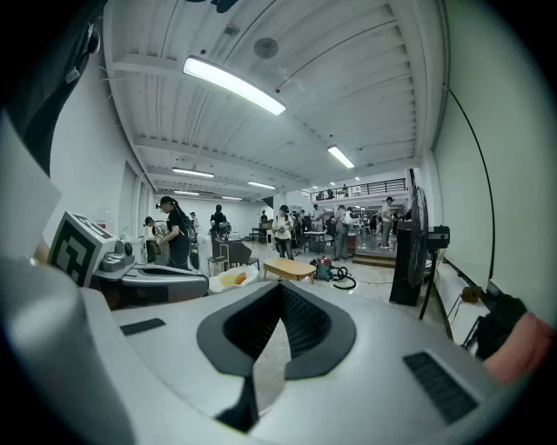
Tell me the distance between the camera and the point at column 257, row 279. 1.93 metres
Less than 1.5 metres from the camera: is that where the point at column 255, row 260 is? No
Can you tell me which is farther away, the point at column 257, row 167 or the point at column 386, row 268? The point at column 257, row 167
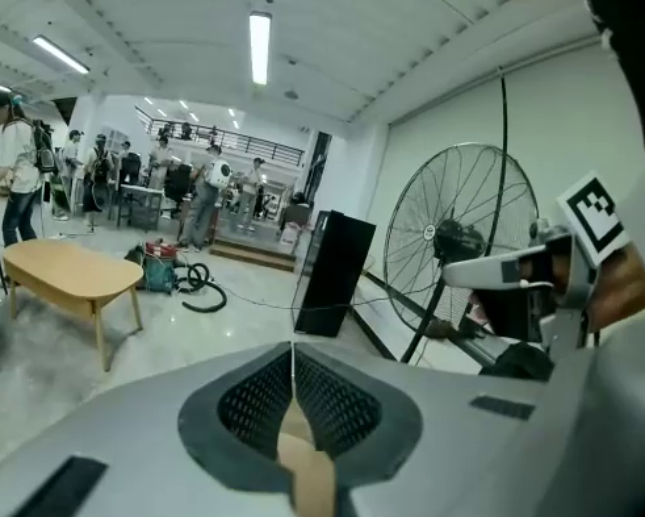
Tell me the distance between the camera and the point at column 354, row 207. 2.87 metres
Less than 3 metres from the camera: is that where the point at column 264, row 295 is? Yes
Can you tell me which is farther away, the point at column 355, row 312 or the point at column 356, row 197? The point at column 356, row 197
